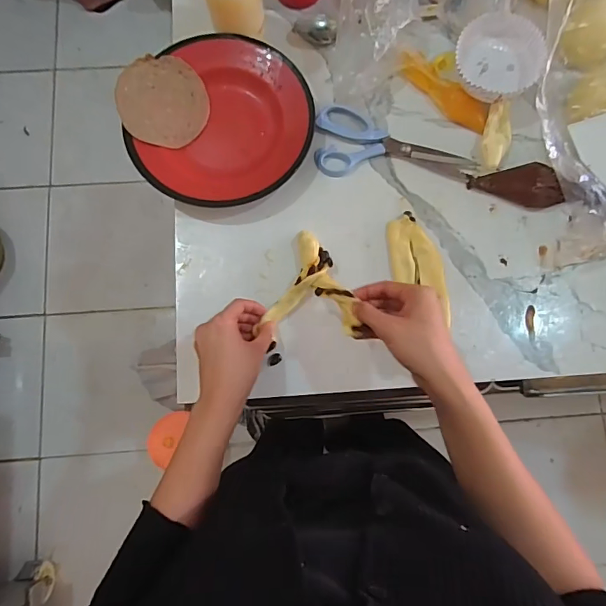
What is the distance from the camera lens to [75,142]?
1.485 metres

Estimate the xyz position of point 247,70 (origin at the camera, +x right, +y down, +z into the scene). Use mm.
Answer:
(-64, -276, 538)

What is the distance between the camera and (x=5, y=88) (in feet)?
4.920

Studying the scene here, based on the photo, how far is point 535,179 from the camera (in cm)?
50.9

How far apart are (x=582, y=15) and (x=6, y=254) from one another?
1.526 metres

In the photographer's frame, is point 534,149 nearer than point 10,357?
Yes

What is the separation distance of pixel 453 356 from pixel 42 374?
1.328 metres

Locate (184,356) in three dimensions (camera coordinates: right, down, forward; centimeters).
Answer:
(-13.1, 5.9, 50.5)

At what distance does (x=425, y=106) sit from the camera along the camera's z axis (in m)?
0.545

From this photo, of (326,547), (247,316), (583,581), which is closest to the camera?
(326,547)

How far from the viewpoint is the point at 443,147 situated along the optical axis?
541mm

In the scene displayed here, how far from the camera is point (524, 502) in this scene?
33.4 centimetres

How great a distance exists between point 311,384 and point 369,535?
0.237 metres

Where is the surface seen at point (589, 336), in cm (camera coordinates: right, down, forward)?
(32.6, 3.8, 49.3)

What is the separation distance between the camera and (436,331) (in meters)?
0.367

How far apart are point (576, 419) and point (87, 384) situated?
143.7cm

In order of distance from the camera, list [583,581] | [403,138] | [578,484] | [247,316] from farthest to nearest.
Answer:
1. [578,484]
2. [403,138]
3. [247,316]
4. [583,581]

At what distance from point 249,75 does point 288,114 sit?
68mm

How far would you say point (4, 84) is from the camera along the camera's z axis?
1.506m

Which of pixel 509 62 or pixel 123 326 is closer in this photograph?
pixel 509 62

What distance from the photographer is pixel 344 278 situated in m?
0.514

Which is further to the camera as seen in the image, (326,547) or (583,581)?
(583,581)

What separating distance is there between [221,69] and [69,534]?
4.279 ft
